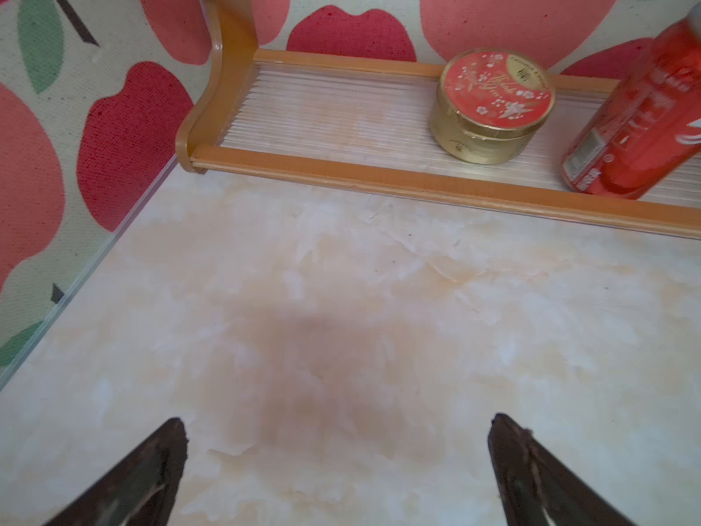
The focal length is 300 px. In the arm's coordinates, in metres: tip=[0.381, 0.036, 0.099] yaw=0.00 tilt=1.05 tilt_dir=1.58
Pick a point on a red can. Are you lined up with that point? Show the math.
Red can: at (667, 106)
Going straight down, the gripper lands at: (334, 446)
Gap right in the image ≈ 0.201 m
Gap up in the image ≈ 0.160 m
Image right, in the arm's axes = (cos(yaw), sin(yaw)) = (cos(0.00), sin(0.00)) = (1.000, 0.000)
Image up, in the arm's axes = (-sin(yaw), cos(yaw)) = (0.000, 1.000)
Move = gap right × image right + gap up × image up = 0.201 × (1.000, 0.000) + 0.160 × (0.000, 1.000) = (0.201, 0.160) m
Target = tip + move = (0.381, 0.036) + (0.201, 0.160) = (0.582, 0.196) m
Length of the move = √(0.201² + 0.160²) = 0.257 m
Lined up (within 0.02 m)? 0.257 ≥ 0.02, so no
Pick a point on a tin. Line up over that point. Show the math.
Tin: at (492, 106)
Going straight down, the gripper lands at: (334, 446)
Gap right in the image ≈ 0.134 m
Gap up in the image ≈ 0.229 m
Image right, in the arm's axes = (cos(yaw), sin(yaw)) = (cos(0.00), sin(0.00)) = (1.000, 0.000)
Image up, in the arm's axes = (-sin(yaw), cos(yaw)) = (0.000, 1.000)
Move = gap right × image right + gap up × image up = 0.134 × (1.000, 0.000) + 0.229 × (0.000, 1.000) = (0.134, 0.229) m
Target = tip + move = (0.381, 0.036) + (0.134, 0.229) = (0.515, 0.265) m
Length of the move = √(0.134² + 0.229²) = 0.265 m
Already lined up (within 0.02 m)? 0.265 ≥ 0.02, so no
